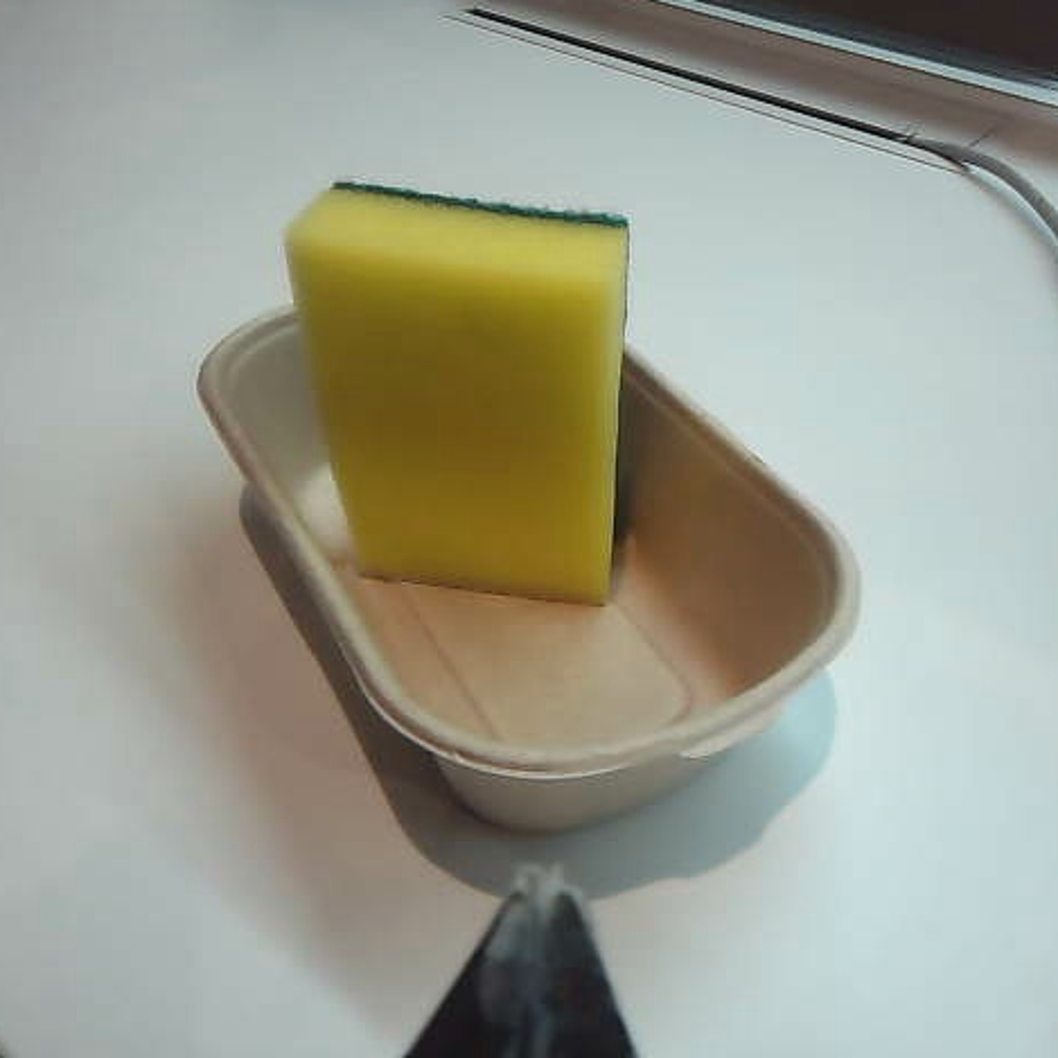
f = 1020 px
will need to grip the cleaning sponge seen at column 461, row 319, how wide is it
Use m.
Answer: 0.068m
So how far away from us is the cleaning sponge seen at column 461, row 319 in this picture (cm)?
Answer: 21.7cm
